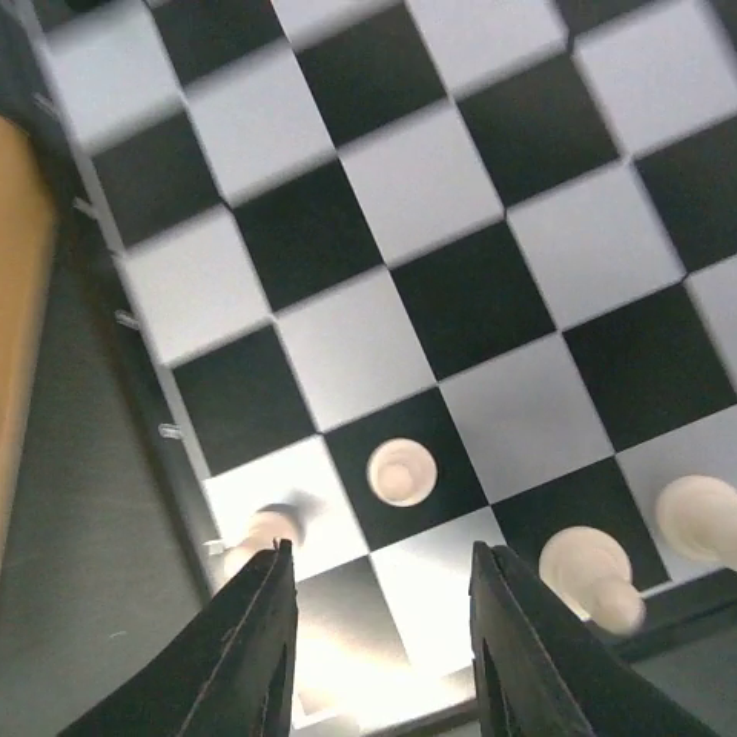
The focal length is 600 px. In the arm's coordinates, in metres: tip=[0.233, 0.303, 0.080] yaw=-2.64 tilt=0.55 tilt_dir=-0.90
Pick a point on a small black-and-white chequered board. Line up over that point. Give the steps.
Small black-and-white chequered board: pixel (541, 238)
Where the gripper would land: (404, 525)
Error right in the picture ≈ 0.034 m
Error up in the picture ≈ 0.069 m
Picture right, in the arm's axes = (cos(yaw), sin(yaw)) = (cos(-2.64), sin(-2.64)) = (-0.877, -0.481)
Picture up, in the arm's axes = (-sin(yaw), cos(yaw)) = (0.481, -0.877)
Move = error right * picture right + error up * picture up = 0.034 * (-0.877, -0.481) + 0.069 * (0.481, -0.877) = (0.003, -0.077) m
Goal = tip + move = (0.233, 0.303) + (0.003, -0.077) = (0.236, 0.226) m
Length of the move = sqrt(0.003^2 + (-0.077)^2) = 0.077 m
Lined up before moving (within 0.02 m)? 0.077 >= 0.02, so no
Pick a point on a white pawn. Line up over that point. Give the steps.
White pawn: pixel (707, 522)
Where the gripper would land: (404, 525)
Error right in the picture ≈ 0.062 m
Error up in the picture ≈ 0.003 m
Picture right, in the arm's axes = (cos(yaw), sin(yaw)) = (cos(-2.64), sin(-2.64)) = (-0.877, -0.481)
Picture up, in the arm's axes = (-sin(yaw), cos(yaw)) = (0.481, -0.877)
Move = error right * picture right + error up * picture up = 0.062 * (-0.877, -0.481) + 0.003 * (0.481, -0.877) = (-0.053, -0.032) m
Goal = tip + move = (0.233, 0.303) + (-0.053, -0.032) = (0.180, 0.271) m
Length of the move = sqrt((-0.053)^2 + (-0.032)^2) = 0.062 m
Lined up before moving (within 0.02 m)? 0.062 >= 0.02, so no
